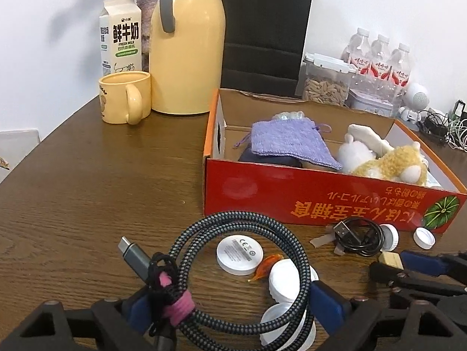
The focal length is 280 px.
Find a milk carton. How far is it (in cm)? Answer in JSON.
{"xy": [120, 20], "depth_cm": 41.5}
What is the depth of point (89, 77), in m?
0.647
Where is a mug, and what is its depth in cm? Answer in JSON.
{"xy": [124, 96], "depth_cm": 40.0}
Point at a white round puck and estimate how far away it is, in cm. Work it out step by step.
Pixel: (240, 254)
Edges: (216, 255), (263, 255)
Span in pixels = 263 - 216 = 47 px
True span ≈ 4.0 cm
Depth = focal length × true span / span in pixels = 280 × 4.0 / 47 = 23.8 cm
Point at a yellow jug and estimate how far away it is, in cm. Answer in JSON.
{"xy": [188, 16], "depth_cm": 36.2}
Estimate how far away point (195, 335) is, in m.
0.127
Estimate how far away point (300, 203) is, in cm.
26.6
